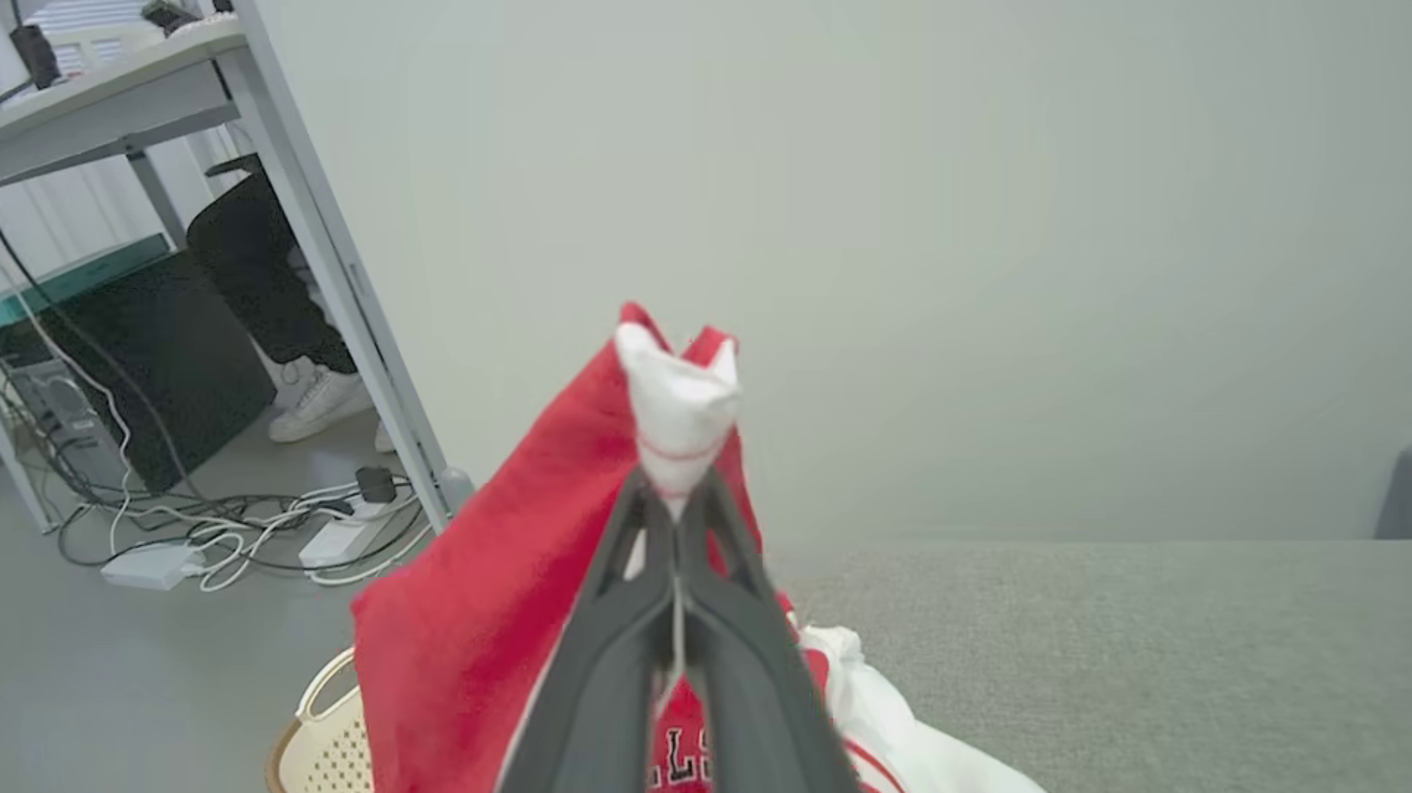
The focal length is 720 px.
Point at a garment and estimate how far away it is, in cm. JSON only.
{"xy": [238, 229], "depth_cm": 153.2}
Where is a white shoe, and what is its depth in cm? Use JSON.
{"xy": [335, 398], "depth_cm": 183.4}
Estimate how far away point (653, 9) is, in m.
0.560
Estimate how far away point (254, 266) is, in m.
1.572
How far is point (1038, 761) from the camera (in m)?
0.271
